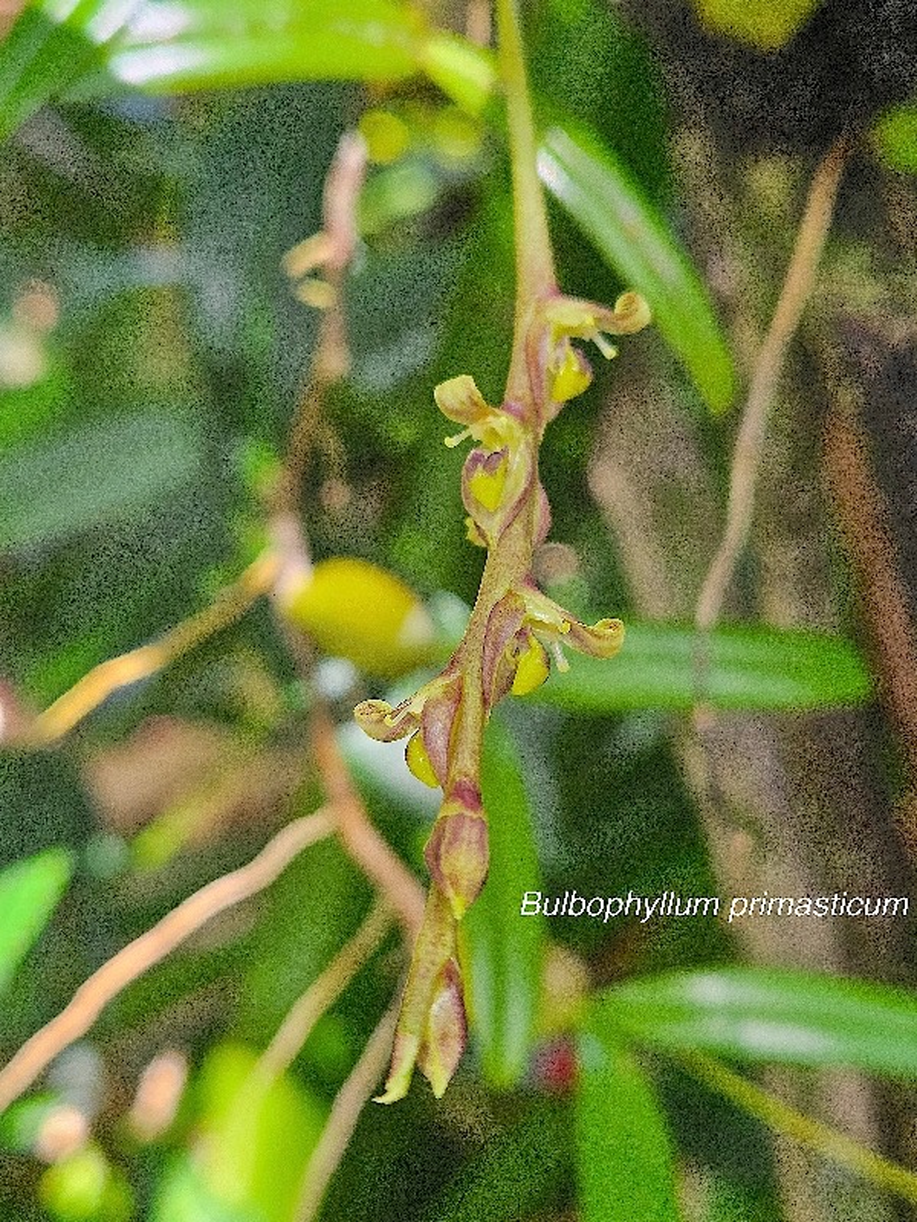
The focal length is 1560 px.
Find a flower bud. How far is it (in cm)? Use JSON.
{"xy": [443, 1030], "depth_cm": 11.5}
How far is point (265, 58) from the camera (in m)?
0.148
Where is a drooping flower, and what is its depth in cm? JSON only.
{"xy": [491, 666], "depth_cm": 12.4}
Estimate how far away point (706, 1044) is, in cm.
14.9
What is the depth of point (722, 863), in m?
0.157
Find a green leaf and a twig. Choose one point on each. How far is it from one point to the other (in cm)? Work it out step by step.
Green leaf: at (502, 921), depth ≈ 14.5 cm
Twig: at (767, 381), depth ≈ 15.7 cm
Gap across the image ≈ 5.9 cm
Depth gap = 15.7 - 14.5 = 1.2 cm
Distance = √(gap across the image² + depth gap²) = √(5.9² + 1.2²) = 6.0 cm
